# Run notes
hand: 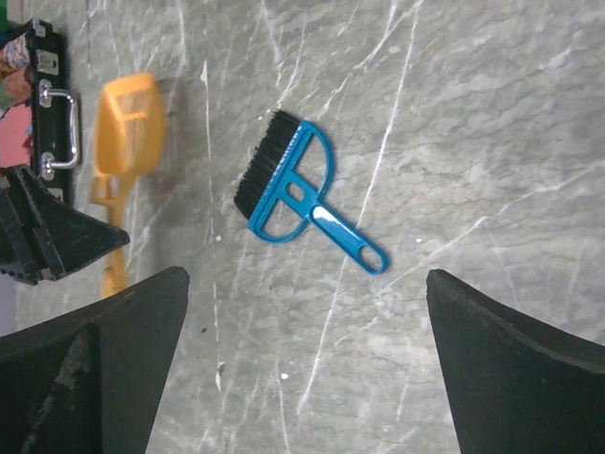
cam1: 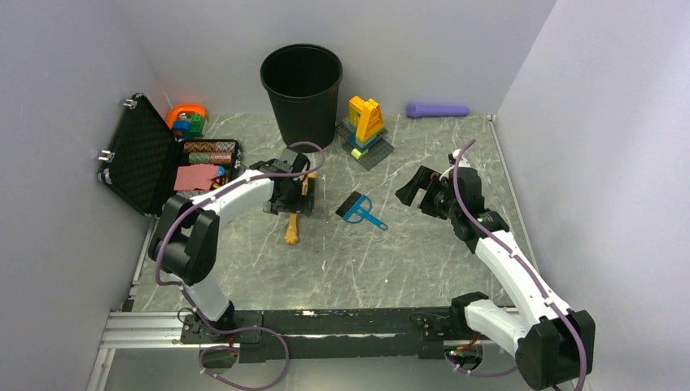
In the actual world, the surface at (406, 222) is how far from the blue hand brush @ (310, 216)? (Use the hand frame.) 0.082 metres
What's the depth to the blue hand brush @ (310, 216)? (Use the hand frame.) 0.333 metres
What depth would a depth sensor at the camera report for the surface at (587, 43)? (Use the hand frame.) 0.219 metres
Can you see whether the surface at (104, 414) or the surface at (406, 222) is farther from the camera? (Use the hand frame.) The surface at (406, 222)
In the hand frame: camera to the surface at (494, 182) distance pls 0.251 metres
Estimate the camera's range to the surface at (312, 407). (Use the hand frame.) 0.342 metres
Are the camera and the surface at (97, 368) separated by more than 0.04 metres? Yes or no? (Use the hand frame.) Yes
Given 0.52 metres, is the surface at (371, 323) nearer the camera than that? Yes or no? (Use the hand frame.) Yes
